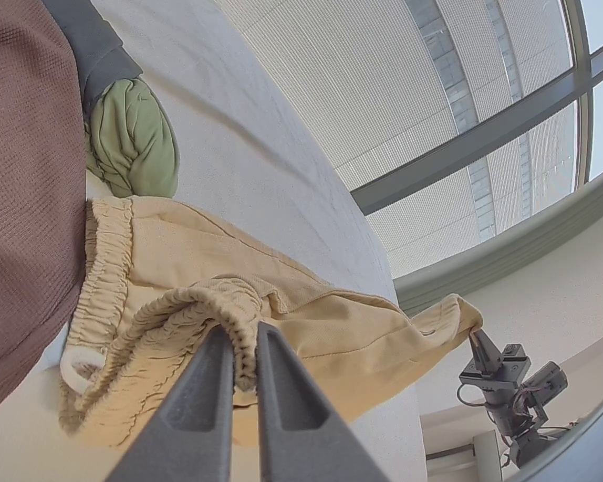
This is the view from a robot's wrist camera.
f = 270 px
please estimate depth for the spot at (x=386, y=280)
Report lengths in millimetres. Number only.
1388
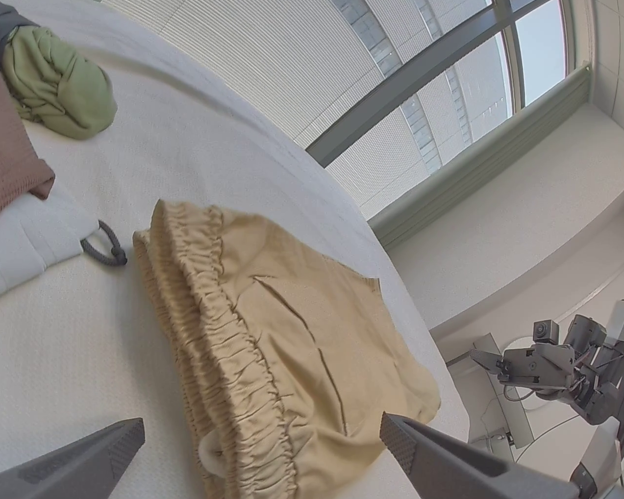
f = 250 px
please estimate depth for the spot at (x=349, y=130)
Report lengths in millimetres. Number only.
1433
